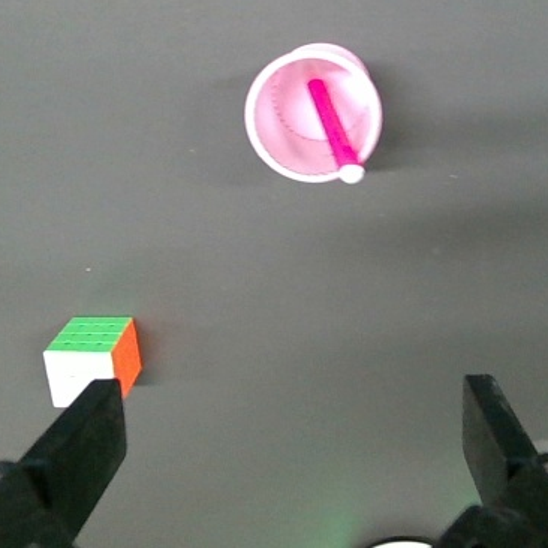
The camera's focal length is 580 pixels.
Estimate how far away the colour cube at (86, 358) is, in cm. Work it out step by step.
True span ≈ 8.2 cm
Endpoints: (45, 366), (138, 350)
Span in the image = √((138 - 45)² + (366 - 350)²) = 94 px
Depth = focal length × true span / span in the image = 580 × 8.2 / 94 = 50.6 cm
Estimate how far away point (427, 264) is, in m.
0.530
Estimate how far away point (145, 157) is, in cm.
50.6
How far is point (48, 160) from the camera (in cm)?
51.0
